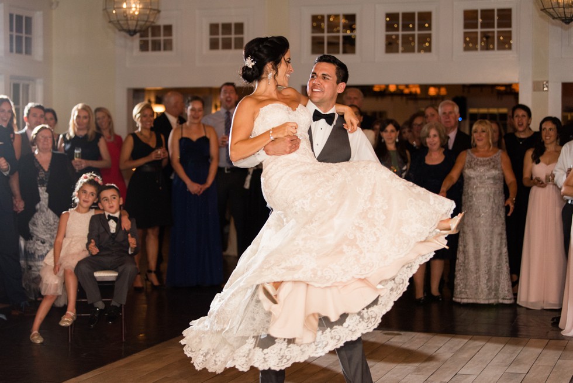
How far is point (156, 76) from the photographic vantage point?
33.5 feet

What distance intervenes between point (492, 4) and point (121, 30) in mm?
4206

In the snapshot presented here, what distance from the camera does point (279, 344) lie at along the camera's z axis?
11.8 feet

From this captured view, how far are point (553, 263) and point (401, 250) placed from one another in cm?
369

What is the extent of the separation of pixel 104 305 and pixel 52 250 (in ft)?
1.85

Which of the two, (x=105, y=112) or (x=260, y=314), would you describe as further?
(x=105, y=112)

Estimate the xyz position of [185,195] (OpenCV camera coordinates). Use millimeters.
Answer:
(-969, 42, 7789)

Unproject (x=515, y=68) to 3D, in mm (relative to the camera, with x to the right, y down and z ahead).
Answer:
(2590, -1382, 9148)

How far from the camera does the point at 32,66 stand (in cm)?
995

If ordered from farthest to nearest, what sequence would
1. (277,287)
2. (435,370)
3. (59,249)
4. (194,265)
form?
(194,265) > (59,249) > (435,370) > (277,287)

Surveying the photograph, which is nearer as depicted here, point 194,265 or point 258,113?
point 258,113

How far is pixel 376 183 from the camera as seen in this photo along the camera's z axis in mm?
3646

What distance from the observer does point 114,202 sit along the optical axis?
6.02 meters

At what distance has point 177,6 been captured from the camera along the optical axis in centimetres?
1011

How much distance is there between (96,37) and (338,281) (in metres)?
7.66

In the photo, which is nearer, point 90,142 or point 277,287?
point 277,287

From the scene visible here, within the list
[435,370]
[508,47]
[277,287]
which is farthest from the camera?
[508,47]

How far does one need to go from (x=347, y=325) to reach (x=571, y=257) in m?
2.91

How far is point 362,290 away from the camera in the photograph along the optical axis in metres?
3.53

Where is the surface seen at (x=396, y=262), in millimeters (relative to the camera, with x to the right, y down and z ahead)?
(482, 308, 3549)

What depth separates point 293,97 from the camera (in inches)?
167

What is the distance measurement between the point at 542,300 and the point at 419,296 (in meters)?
1.03

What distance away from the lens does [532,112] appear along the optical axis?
9.04 meters
